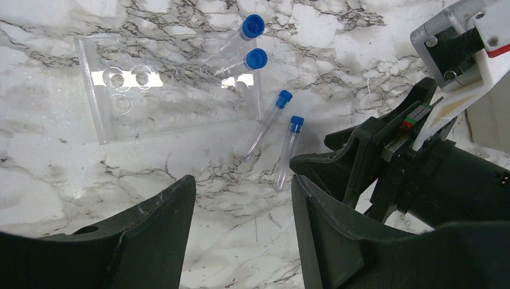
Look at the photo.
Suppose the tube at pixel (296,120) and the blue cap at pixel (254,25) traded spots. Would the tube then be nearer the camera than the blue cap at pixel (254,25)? yes
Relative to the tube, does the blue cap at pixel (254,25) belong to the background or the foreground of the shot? the foreground
